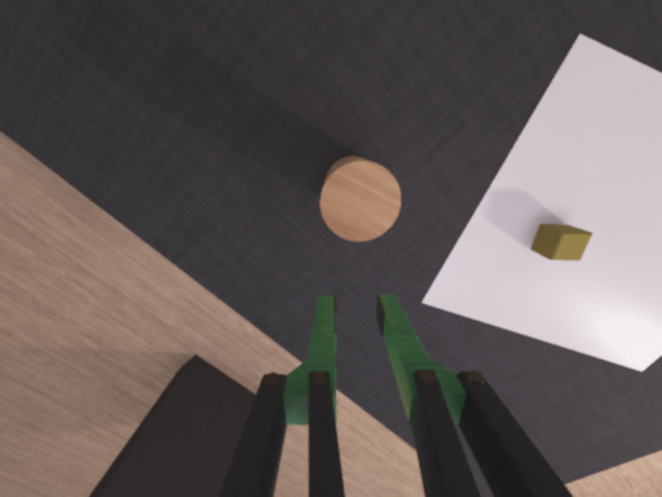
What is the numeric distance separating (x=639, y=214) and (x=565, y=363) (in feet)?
0.586

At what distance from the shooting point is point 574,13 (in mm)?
162

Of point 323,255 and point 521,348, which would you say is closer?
point 323,255

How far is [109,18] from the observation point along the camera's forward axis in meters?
0.167

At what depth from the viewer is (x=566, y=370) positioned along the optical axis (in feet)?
0.939

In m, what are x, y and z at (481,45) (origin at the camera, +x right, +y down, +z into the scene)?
(0.106, -0.142, 0.169)

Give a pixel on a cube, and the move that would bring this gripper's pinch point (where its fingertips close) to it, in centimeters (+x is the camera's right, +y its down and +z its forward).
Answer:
(560, 242), offset (17.5, -3.5, 7.0)

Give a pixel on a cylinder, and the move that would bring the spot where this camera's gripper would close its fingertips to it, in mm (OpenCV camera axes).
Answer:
(360, 199), offset (3, -58, 10)

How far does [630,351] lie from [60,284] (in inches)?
66.36

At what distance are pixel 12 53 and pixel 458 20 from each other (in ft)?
1.054

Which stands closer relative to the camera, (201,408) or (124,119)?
(124,119)

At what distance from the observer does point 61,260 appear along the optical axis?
0.989 m

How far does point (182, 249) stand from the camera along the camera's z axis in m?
0.235

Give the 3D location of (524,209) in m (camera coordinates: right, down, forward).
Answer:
(0.171, -0.035, 0.212)

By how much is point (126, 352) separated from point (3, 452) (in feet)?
4.558

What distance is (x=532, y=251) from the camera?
228 millimetres

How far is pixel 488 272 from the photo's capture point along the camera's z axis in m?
0.237

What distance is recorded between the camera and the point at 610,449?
343mm

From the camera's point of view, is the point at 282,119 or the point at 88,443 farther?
the point at 88,443
